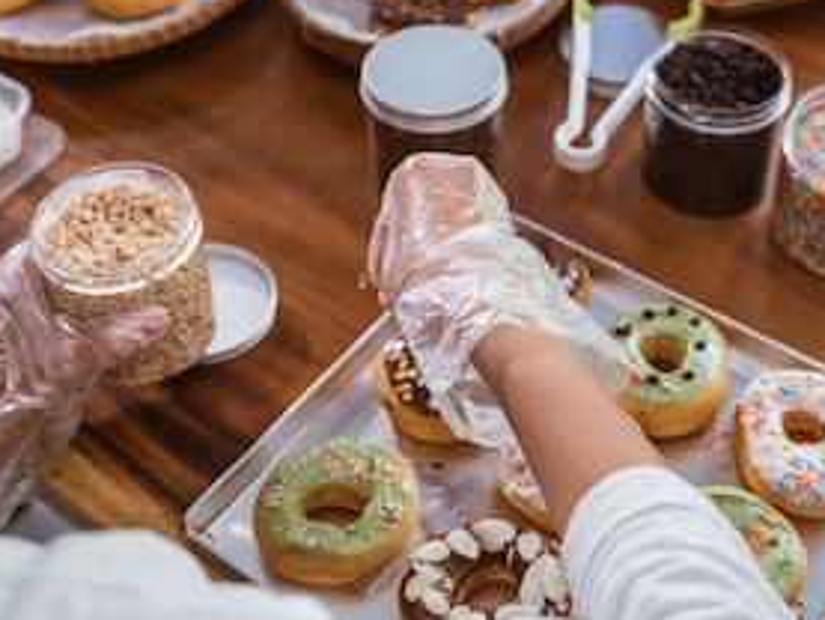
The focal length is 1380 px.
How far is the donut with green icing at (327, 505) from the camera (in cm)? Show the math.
Endpoints: (252, 513), (421, 513)
True size ≈ 12.8 cm
Size in the image = 421 - 252 = 169 px
Distance = focal length * true size / size in the image = 1380 * 12.8 / 169 = 104.5 cm
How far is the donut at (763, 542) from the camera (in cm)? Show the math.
Endpoints: (711, 485), (800, 607)
True size ≈ 10.8 cm
Size in the image = sqrt((800 - 711)^2 + (607 - 485)^2) = 151 px
Distance = focal length * true size / size in the image = 1380 * 10.8 / 151 = 98.7 cm
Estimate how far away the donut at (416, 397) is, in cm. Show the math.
Endpoints: (385, 342), (444, 447)
True size ≈ 9.7 cm
Size in the image = sqrt((444 - 385)^2 + (447 - 342)^2) = 120 px
Distance = focal length * true size / size in the image = 1380 * 9.7 / 120 = 111.5 cm
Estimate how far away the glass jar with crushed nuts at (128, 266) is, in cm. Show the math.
Endpoints: (122, 162), (122, 386)
True size ≈ 18.5 cm
Size in the image = 386 - 162 = 224 px
Distance = focal length * true size / size in the image = 1380 * 18.5 / 224 = 114.0 cm
